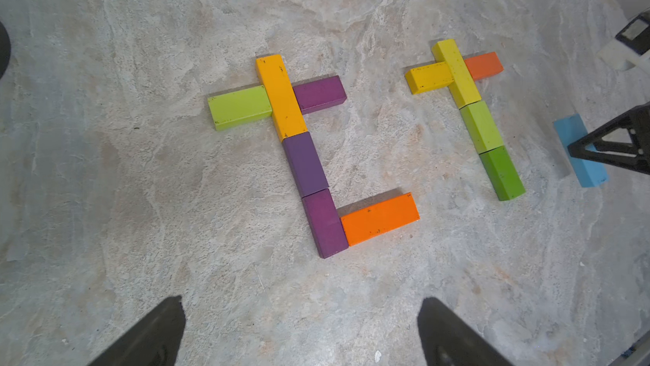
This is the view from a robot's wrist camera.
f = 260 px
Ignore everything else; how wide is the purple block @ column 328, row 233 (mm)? 30 mm.
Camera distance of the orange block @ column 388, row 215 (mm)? 270 mm.
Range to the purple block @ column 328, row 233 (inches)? 9.9 in.
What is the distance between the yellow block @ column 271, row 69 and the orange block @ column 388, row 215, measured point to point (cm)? 18.9 cm.
